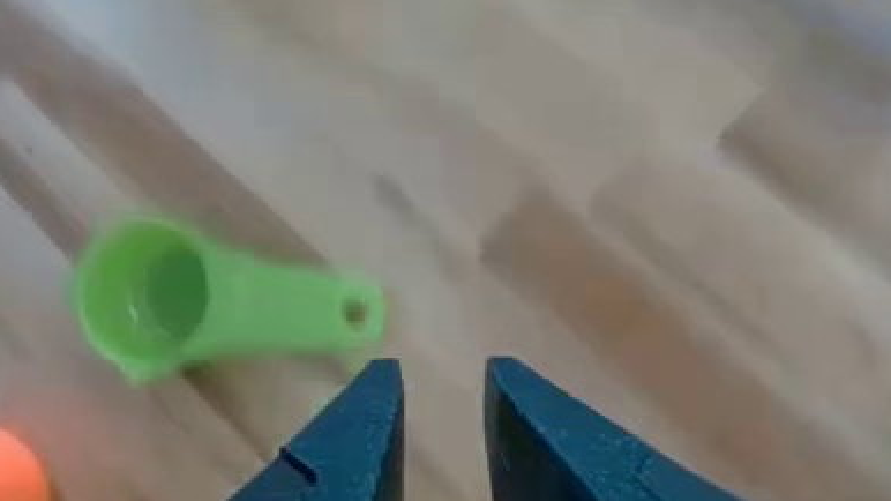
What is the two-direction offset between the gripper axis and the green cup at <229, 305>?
Left by 73 millimeters / down by 70 millimeters

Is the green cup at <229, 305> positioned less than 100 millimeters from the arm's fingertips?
No

